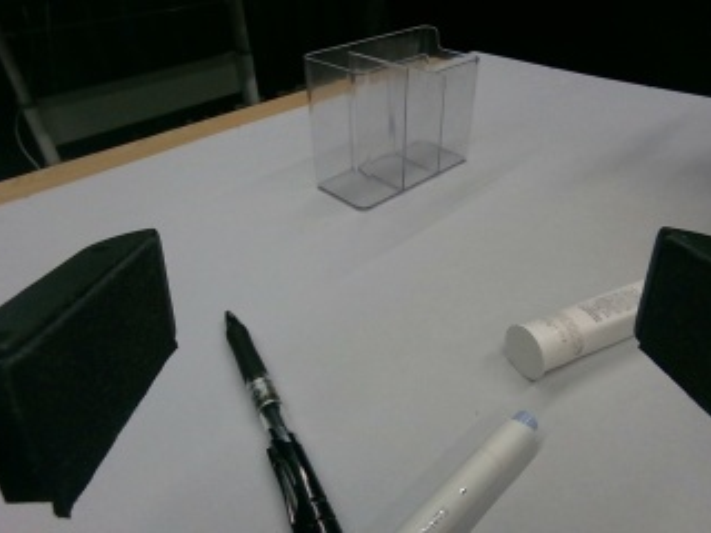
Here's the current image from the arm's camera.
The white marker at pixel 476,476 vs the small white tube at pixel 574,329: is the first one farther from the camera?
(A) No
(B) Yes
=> (A)
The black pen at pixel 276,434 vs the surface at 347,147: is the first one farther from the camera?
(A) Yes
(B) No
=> (B)
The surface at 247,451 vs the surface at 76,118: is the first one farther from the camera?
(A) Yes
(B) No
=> (B)
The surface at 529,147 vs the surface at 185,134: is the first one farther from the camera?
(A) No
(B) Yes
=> (A)
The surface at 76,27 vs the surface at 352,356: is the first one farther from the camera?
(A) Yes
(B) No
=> (A)
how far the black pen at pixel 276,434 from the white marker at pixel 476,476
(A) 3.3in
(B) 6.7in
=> (A)
